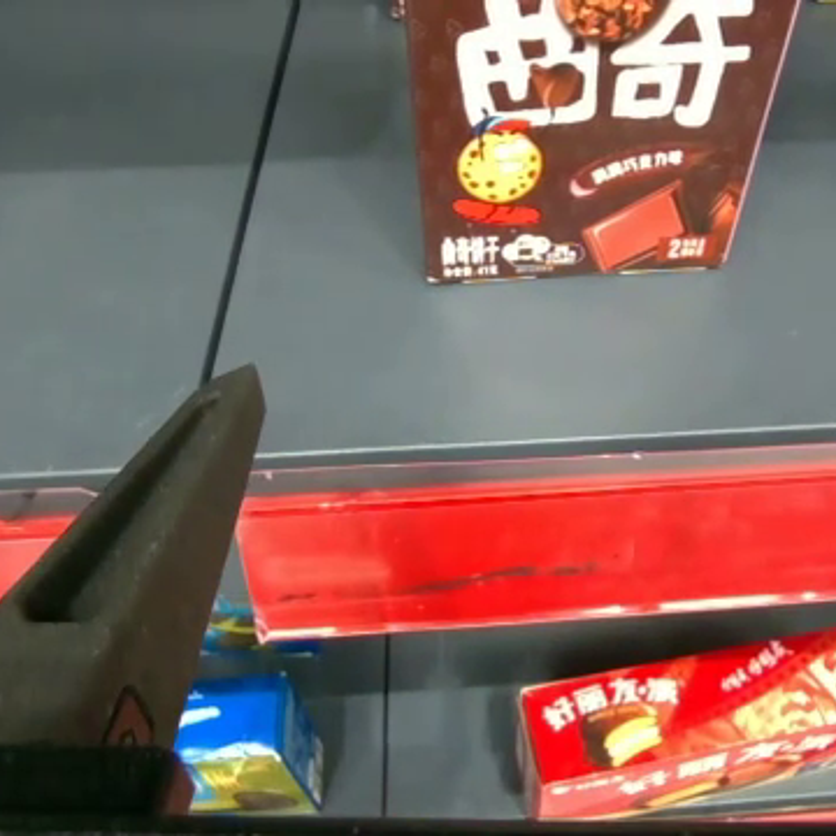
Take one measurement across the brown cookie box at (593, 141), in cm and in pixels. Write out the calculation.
Real size ≈ 8.7 cm
Opposite edges: (416, 141), (760, 141)
Apparent size = 760 - 416 = 344 px
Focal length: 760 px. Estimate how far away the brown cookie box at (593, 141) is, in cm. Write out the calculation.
Distance = focal length · real size / apparent size = 760 · 8.7 / 344 = 19.2 cm
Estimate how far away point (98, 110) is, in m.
0.281
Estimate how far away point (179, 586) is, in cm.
9.0
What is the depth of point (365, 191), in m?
0.248
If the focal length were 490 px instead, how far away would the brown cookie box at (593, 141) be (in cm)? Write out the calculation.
Distance = focal length · real size / apparent size = 490 · 8.7 / 344 = 12.4 cm
